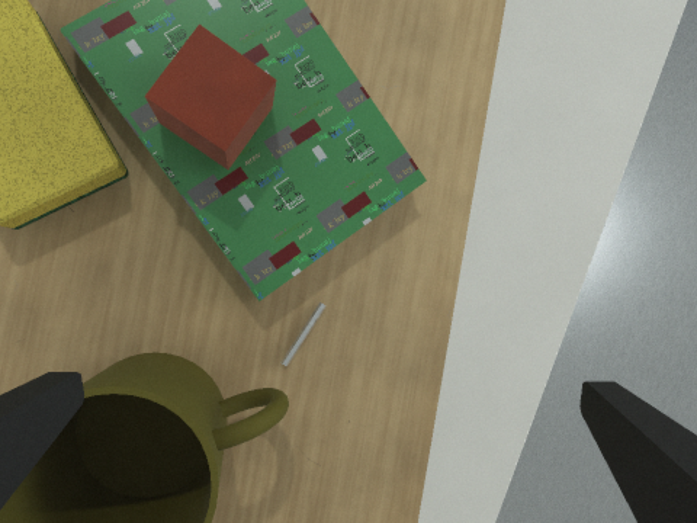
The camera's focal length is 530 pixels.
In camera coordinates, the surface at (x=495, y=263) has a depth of 36.6 centimeters.
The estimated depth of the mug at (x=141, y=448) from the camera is 31.5 centimeters.
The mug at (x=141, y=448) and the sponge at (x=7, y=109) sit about 20.1 centimeters from each other.
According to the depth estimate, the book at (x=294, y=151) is 31.6 centimeters from the camera.
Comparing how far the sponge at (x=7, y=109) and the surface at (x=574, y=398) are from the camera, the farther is the surface at (x=574, y=398).
